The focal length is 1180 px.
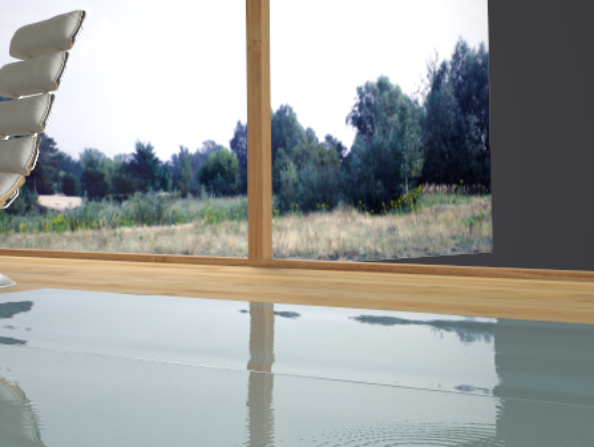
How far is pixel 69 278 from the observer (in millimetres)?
4367

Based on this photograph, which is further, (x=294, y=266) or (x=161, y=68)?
(x=161, y=68)

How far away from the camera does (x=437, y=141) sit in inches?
182

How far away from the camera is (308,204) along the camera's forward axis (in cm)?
491

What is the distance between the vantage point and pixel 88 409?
6.15 ft

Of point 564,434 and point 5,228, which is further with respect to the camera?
point 5,228

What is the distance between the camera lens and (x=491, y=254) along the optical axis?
4.54 meters

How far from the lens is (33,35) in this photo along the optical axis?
4.23 meters

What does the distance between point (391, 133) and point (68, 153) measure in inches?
65.5

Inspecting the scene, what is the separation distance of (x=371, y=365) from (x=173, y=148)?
9.85ft

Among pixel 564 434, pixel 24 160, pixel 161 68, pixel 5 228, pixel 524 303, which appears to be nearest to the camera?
pixel 564 434

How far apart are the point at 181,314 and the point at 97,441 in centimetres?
156

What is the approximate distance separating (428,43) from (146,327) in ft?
7.04

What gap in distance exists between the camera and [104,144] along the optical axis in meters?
5.42

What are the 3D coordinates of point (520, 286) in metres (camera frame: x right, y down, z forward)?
(0.74, 0.21, 4.14)

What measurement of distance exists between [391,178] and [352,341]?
6.79ft

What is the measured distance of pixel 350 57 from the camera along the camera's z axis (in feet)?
15.7

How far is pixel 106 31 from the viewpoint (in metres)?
5.39

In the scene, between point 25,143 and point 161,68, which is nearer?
point 25,143

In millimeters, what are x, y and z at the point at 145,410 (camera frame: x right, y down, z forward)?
(-239, 294, 1873)

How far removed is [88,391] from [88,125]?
140 inches

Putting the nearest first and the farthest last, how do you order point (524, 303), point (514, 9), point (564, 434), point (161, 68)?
point (564, 434)
point (524, 303)
point (514, 9)
point (161, 68)

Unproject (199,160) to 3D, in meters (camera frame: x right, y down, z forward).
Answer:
(-0.42, -0.28, 5.16)
